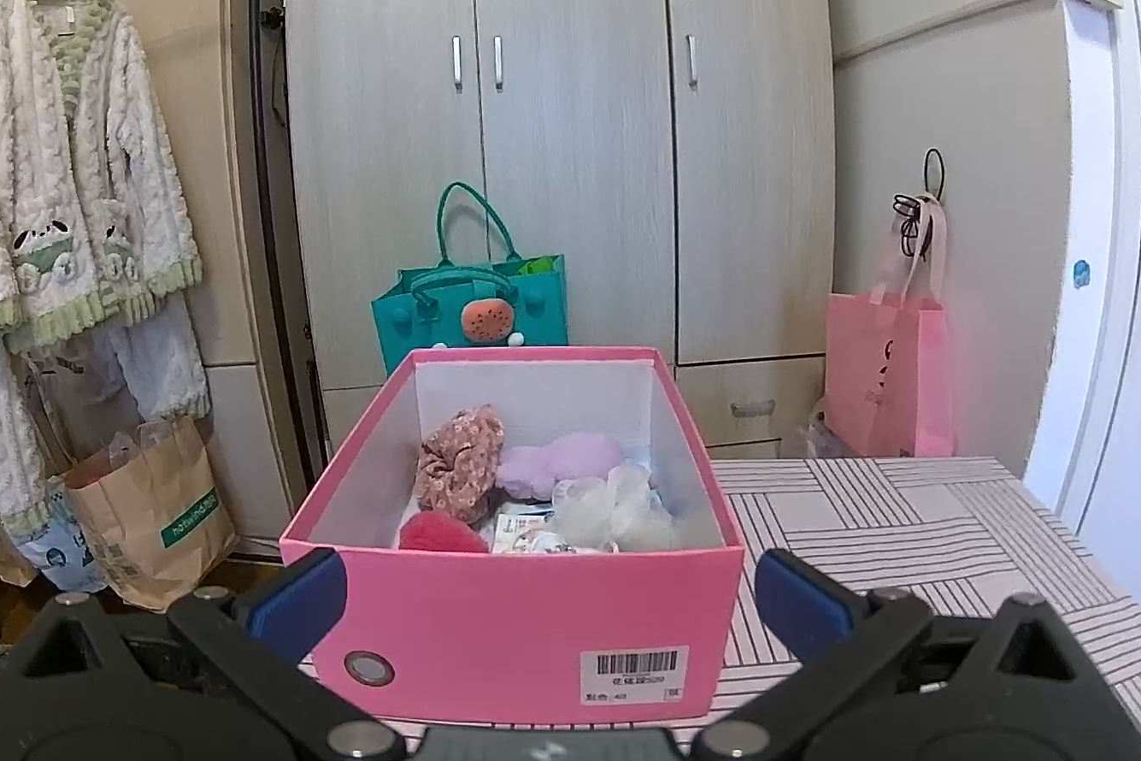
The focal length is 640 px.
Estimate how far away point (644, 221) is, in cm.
114.7
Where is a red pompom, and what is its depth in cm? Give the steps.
Pixel: (431, 531)
Endpoints: (401, 530), (474, 532)
Span in the image = √((474 - 401)² + (532 - 530)²) = 73 px
Physical span ≈ 4.7 cm
Distance from the camera = focal length × physical span / span in the image = 640 × 4.7 / 73 = 41.2 cm
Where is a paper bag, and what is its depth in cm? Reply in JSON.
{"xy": [155, 519], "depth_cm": 105.1}
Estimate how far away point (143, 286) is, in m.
1.017
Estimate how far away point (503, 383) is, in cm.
52.5
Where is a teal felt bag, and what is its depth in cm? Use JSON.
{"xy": [420, 310], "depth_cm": 96.9}
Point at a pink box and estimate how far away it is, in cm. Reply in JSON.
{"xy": [483, 639], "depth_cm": 27.1}
